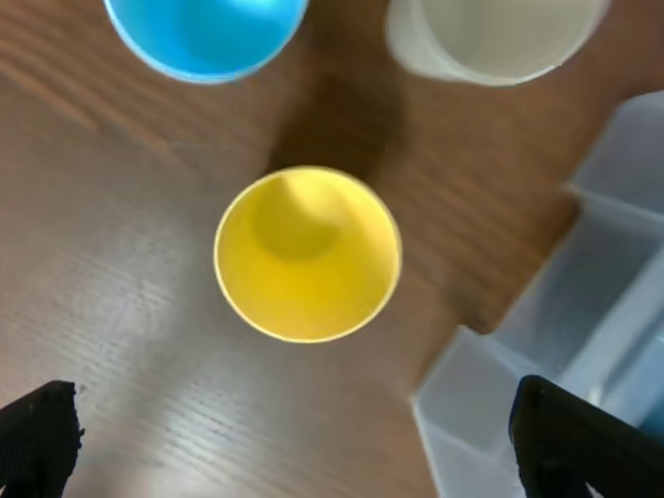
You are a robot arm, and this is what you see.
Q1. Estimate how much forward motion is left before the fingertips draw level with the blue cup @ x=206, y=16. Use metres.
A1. 0.206 metres

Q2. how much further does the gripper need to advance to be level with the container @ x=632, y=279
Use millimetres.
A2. 108 millimetres

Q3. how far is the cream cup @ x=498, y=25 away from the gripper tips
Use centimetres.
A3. 21.9 centimetres

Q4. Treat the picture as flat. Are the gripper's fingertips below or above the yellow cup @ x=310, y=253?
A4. below

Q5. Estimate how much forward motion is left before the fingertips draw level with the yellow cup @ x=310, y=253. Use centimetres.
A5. 17.6 centimetres

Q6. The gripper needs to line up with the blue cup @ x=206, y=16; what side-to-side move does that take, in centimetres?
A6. left 4.1 centimetres

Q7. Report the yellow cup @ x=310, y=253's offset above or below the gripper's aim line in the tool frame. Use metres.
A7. down 0.060 metres

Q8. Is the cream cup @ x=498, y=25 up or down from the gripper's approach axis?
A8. up

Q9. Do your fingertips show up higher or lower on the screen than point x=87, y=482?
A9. higher

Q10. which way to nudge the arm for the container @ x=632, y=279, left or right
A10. right

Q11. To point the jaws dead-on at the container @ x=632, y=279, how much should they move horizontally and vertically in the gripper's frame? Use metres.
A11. right 0.155 metres, then down 0.037 metres

